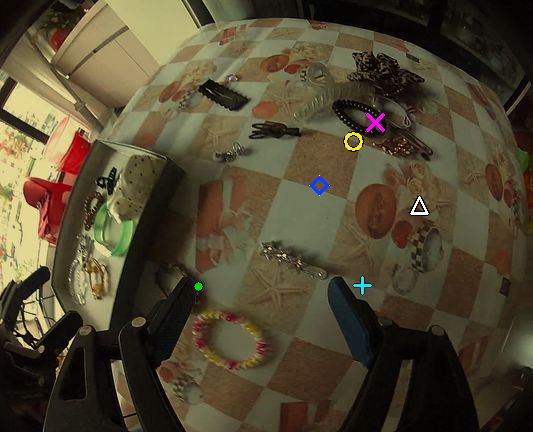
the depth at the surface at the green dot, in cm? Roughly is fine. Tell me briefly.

19cm from the camera.

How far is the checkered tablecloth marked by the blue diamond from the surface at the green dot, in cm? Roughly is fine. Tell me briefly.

Just about 15cm.

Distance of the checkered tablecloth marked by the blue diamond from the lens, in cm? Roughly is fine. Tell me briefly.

Roughly 18cm from the viewpoint.

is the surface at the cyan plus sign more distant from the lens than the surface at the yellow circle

no

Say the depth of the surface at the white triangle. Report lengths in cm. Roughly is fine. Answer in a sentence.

It's roughly 16cm from the lens.

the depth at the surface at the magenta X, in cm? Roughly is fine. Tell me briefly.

Looks like 18cm.

